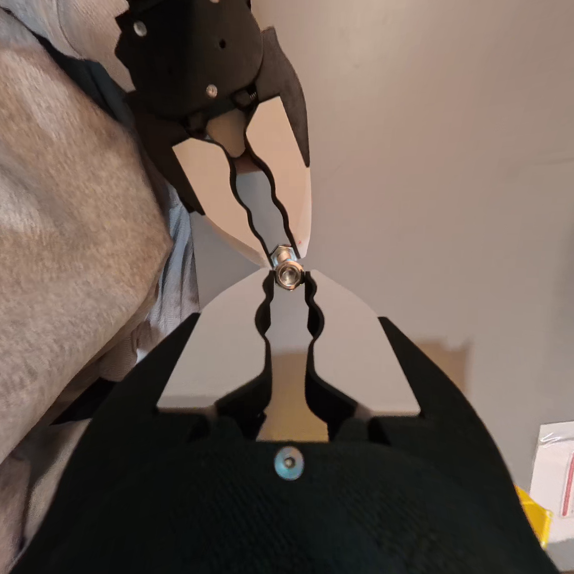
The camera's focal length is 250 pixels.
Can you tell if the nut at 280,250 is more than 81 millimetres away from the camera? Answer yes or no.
yes
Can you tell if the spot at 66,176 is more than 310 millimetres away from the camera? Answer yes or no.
no
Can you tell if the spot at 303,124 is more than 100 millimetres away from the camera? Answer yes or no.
yes
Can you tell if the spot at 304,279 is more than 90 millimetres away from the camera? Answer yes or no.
yes
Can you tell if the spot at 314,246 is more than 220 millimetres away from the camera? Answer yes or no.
yes
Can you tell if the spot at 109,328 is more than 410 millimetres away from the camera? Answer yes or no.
no
